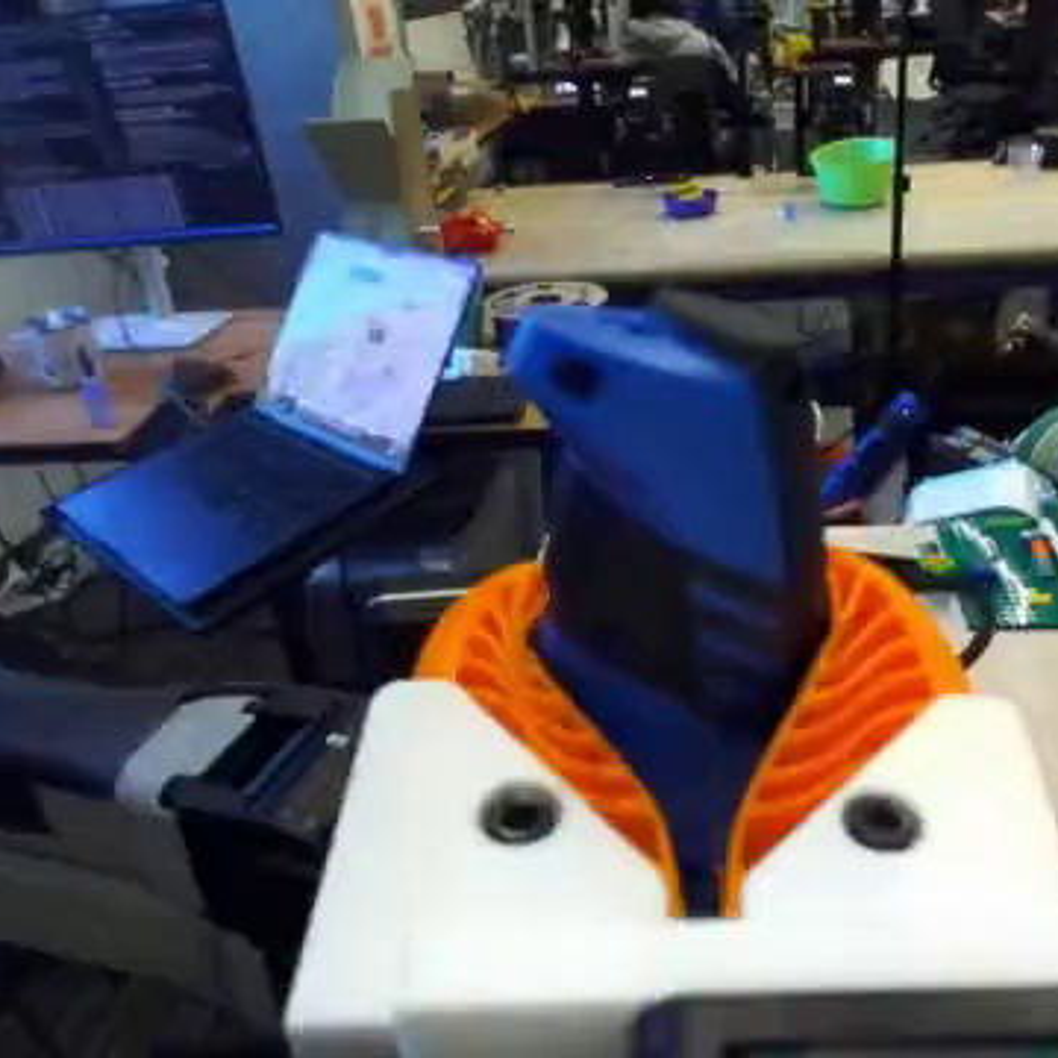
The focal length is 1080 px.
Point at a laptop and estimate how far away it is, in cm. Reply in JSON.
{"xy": [216, 512], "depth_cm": 101.8}
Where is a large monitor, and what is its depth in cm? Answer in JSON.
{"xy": [72, 101], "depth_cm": 170.2}
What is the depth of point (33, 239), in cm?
181.4
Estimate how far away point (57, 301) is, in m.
2.796
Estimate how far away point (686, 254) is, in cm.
225.0
